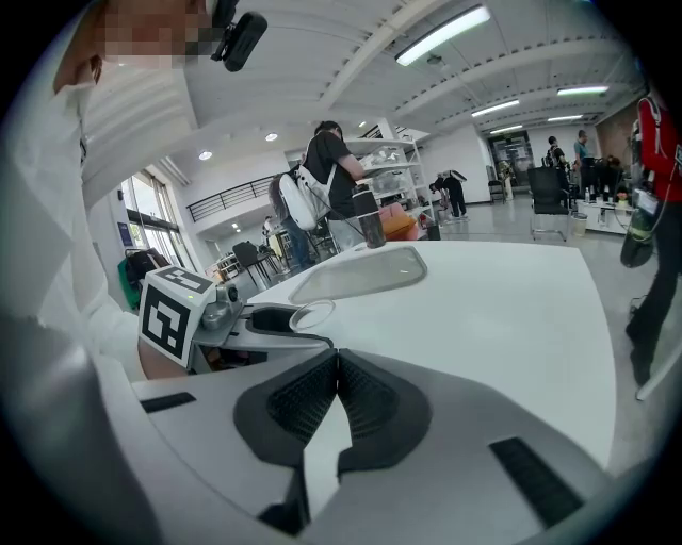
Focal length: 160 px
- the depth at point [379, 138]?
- 2.03 m
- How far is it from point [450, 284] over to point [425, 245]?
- 0.26 m
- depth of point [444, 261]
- 0.35 m
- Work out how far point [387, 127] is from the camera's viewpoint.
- 2.68 m
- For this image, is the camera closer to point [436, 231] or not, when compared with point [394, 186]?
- no
